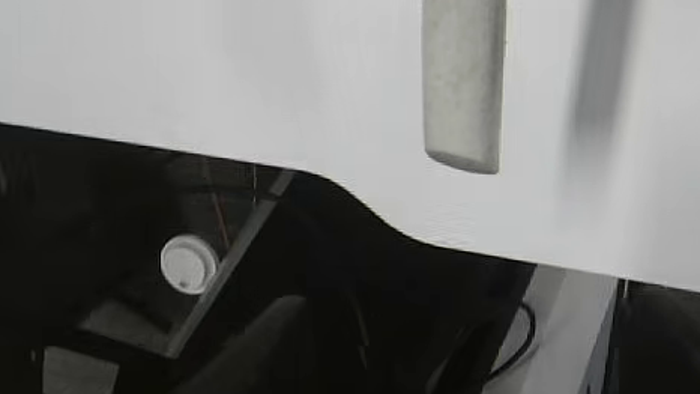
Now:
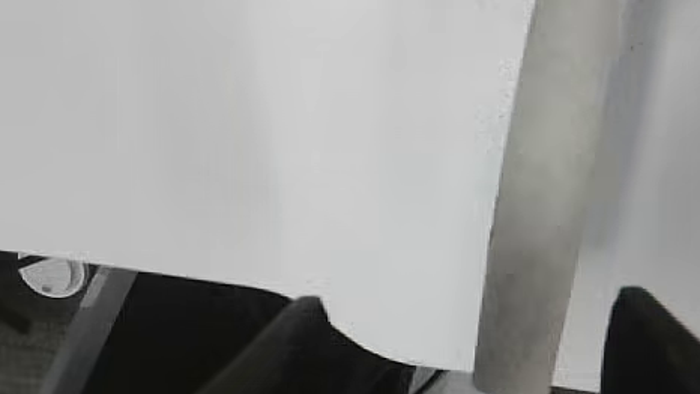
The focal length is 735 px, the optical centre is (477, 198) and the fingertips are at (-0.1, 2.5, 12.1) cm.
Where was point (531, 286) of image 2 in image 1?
[450, 25]
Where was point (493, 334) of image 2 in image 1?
[428, 82]
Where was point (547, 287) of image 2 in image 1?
[464, 26]
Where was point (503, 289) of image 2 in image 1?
[429, 35]
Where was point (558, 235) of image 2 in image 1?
out of view
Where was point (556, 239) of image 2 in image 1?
out of view
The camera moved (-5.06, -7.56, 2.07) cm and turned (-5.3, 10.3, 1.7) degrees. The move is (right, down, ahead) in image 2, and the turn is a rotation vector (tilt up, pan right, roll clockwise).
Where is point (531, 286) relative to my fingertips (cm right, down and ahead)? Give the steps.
Same point in image 1: (450, 25)
Lens distortion: small
Corrected for the turn = (450, 25) rotated by (5.3, -10.3, -1.7) degrees = (306, -51)
Parallax in y = -51 - 286 = -337 px
Pixels from centre = -51 - 198 = -249 px
Depth = (focal length * move down - pixels from centre * move ahead) / parallax = (735 * (-7.56) - (-249) * 2.07) / (-337) = (-5556.6 - (-515.43)) / (-337) = -5041.17 / (-337) = 15.0 cm
Right of the camera = (x - centre x) * depth / focal length = (531 - 477) * 15.0 / 735 = 1.1 cm
Down from the camera = (y - centre y) * depth / focal length = (286 - 198) * 15.0 / 735 = 1.8 cm
Offset = (right, down, depth) - fingertips = (1.1, 1.8, 15.0) - (-0.1, 2.5, 12.1) = (1.2, -0.7, 2.9) cm
Between the fingers? no
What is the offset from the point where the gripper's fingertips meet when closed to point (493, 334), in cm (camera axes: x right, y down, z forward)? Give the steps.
Same point in image 1: (428, 82)
Lens distortion: small
Corrected for the turn = (428, 82) rotated by (5.3, -10.3, -1.7) degrees = (285, 10)
Parallax in y = 10 - 334 = -324 px
Pixels from centre = 10 - 198 = -188 px
Depth = (focal length * move down - pixels from centre * move ahead) / parallax = (735 * (-7.56) - (-188) * 2.07) / (-324) = (-5556.6 - (-389.16)) / (-324) = -5167.44 / (-324) = 15.9 cm
Right of the camera = (x - centre x) * depth / focal length = (493 - 477) * 15.9 / 735 = 0.3 cm
Down from the camera = (y - centre y) * depth / focal length = (334 - 198) * 15.9 / 735 = 2.9 cm
Offset = (right, down, depth) - fingertips = (0.3, 2.9, 15.9) - (-0.1, 2.5, 12.1) = (0.4, 0.4, 3.8) cm
Between the fingers? no
